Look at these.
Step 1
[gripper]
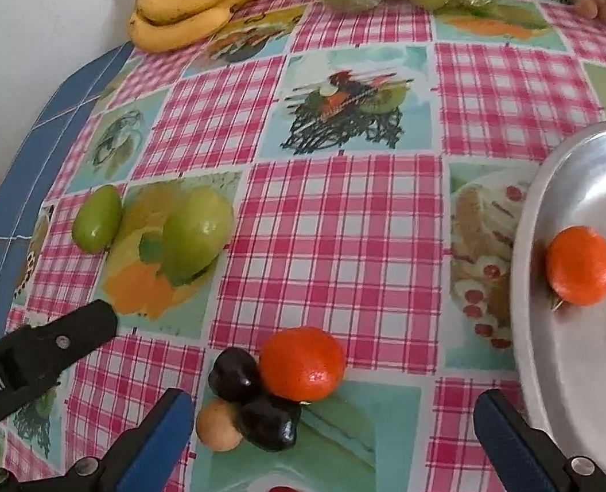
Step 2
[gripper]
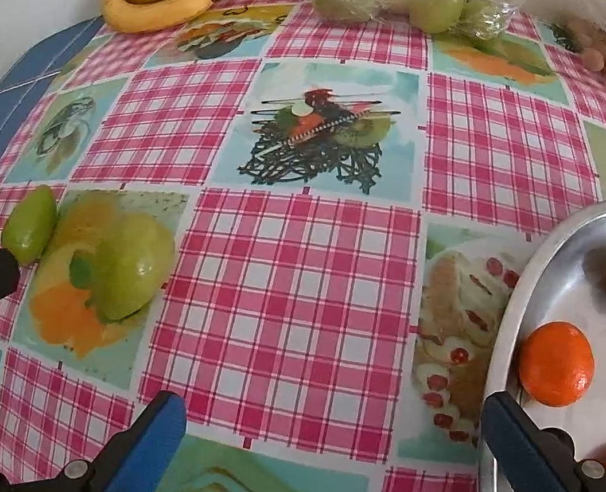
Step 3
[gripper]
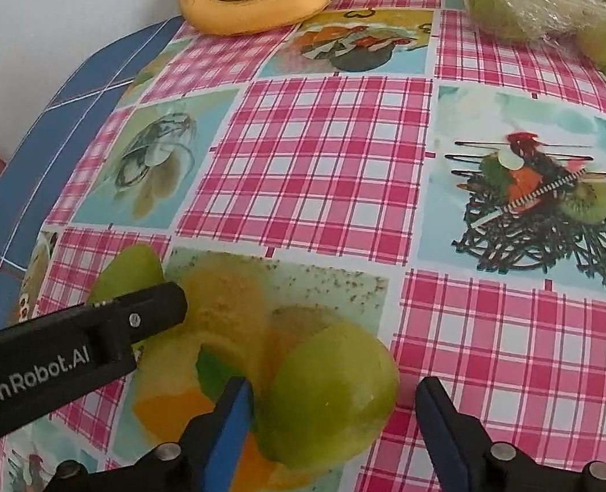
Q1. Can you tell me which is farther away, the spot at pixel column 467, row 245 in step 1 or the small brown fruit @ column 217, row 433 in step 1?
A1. The spot at pixel column 467, row 245 in step 1

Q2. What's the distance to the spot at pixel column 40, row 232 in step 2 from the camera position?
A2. ~18.9 cm

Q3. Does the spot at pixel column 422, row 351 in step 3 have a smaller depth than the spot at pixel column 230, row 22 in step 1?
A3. Yes

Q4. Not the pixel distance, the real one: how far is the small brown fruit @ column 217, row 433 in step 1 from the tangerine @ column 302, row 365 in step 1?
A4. ~5.6 cm

